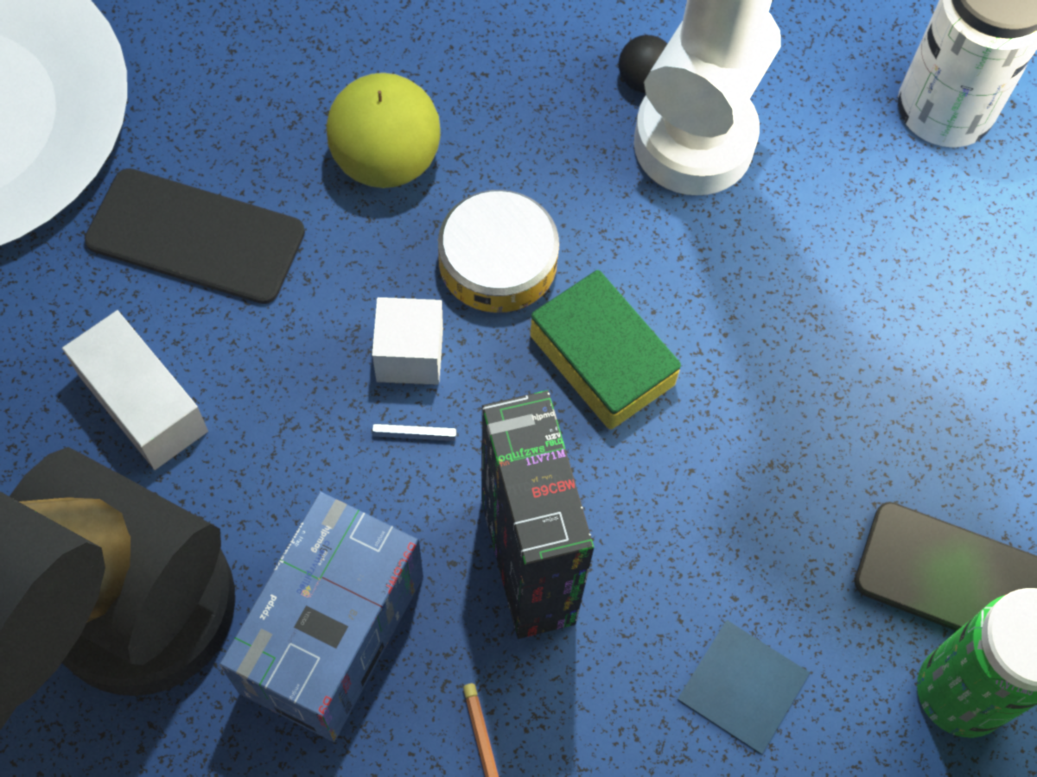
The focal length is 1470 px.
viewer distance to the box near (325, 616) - 872 mm
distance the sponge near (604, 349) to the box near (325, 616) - 269 mm
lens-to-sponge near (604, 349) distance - 1000 mm
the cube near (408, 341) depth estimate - 988 mm
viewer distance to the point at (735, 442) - 1011 mm
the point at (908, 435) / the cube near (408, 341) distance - 350 mm
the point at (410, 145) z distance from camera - 1031 mm
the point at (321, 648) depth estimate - 864 mm
